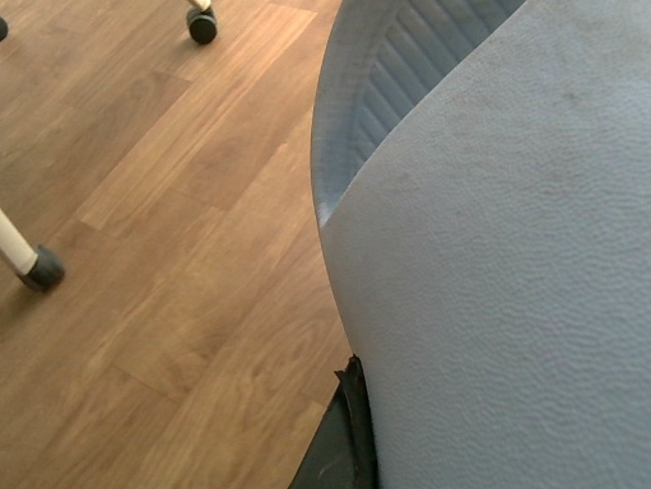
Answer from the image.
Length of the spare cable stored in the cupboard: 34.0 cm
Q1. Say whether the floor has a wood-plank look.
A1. Yes, it does

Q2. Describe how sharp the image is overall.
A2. Slightly soft and grainy

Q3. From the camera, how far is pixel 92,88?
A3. 96.7cm

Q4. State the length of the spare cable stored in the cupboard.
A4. The spare cable is 34.0 cm long.

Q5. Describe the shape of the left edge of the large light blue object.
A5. The left edge is a smooth curve that bulges outward.

